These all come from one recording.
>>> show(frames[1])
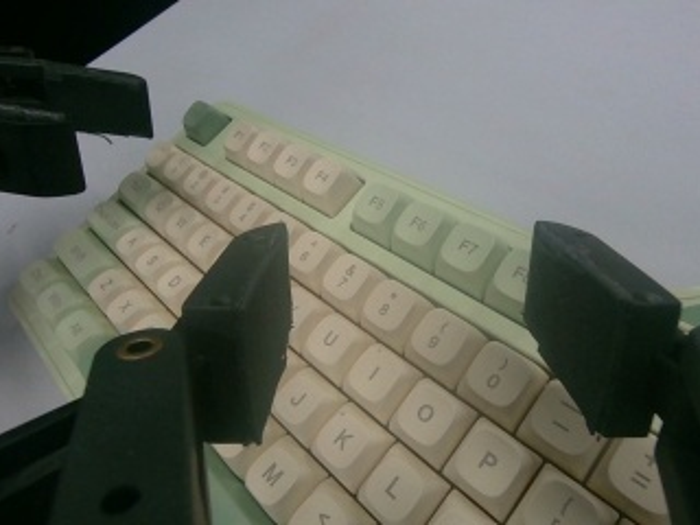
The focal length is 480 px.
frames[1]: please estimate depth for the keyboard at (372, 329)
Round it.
14 cm
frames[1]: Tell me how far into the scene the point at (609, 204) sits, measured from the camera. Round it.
18 cm
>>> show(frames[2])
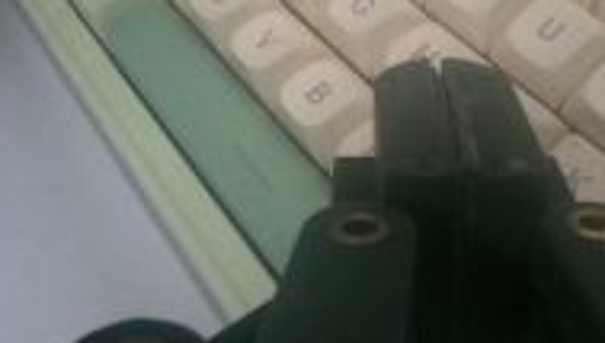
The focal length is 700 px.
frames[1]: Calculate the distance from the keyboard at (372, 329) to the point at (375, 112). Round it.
15 cm
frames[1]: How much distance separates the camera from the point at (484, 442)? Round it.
11 cm
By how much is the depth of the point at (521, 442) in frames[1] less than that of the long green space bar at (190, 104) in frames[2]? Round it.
3 cm
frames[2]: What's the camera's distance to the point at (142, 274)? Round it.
16 cm
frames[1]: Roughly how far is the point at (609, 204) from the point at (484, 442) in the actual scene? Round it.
11 cm
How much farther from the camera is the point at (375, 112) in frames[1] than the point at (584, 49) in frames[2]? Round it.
14 cm
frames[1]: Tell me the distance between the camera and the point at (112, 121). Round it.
19 cm
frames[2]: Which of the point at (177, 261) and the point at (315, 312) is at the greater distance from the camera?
the point at (177, 261)
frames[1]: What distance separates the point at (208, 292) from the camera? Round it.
8 cm
